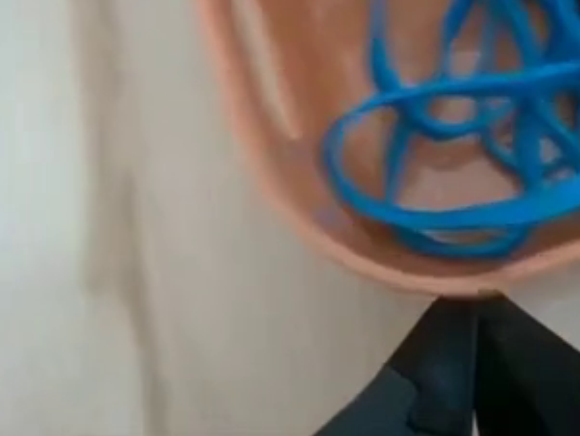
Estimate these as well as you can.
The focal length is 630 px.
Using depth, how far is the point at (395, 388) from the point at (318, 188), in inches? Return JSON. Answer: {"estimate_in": 2.3}
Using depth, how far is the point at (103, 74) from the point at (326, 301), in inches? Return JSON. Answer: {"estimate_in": 3.1}
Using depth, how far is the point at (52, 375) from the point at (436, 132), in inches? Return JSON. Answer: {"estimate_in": 3.9}
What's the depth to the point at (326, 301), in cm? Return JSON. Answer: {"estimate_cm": 13.9}
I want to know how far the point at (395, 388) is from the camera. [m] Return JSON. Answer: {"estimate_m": 0.068}
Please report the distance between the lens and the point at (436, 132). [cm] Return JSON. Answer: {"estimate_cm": 13.2}
